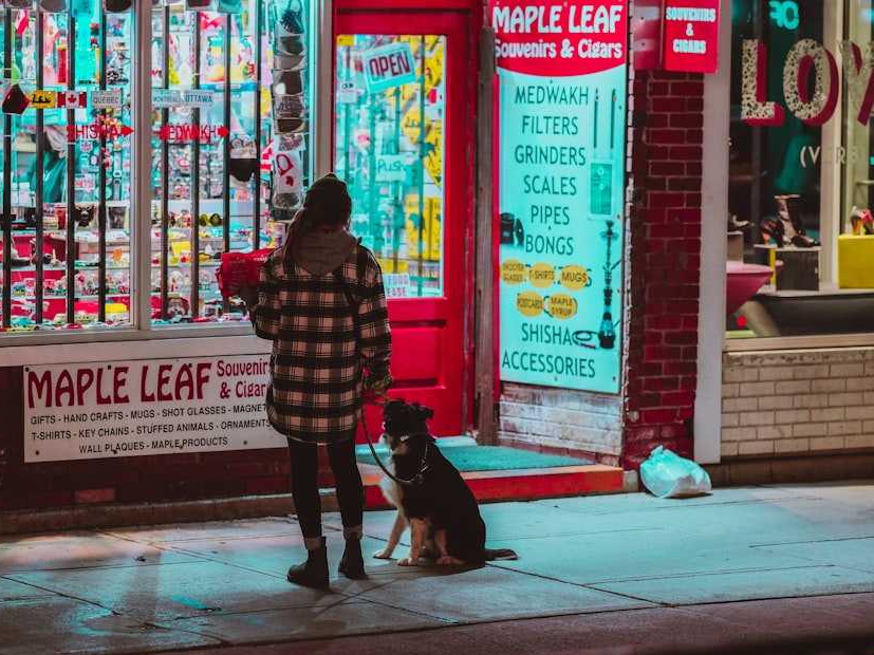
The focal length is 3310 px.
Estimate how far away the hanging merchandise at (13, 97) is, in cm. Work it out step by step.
Edges: (15, 83), (15, 115)
True size across the line of sight ≈ 16.8 cm
Size in the image = 115 − 83 = 32 px
Distance = focal length × true size / size in the image = 3310 × 16.8 / 32 = 1737.8 cm
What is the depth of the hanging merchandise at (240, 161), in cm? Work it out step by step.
Edges: (244, 134), (242, 182)
True size across the line of sight ≈ 28.0 cm
Size in the image = √((244 − 242)² + (182 − 134)²) = 48 px
Distance = focal length × true size / size in the image = 3310 × 28.0 / 48 = 1930.8 cm
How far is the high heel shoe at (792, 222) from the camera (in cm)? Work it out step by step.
Edges: (796, 195), (796, 247)
True size across the line of sight ≈ 34.6 cm
Size in the image = 247 − 195 = 52 px
Distance = focal length × true size / size in the image = 3310 × 34.6 / 52 = 2202.4 cm
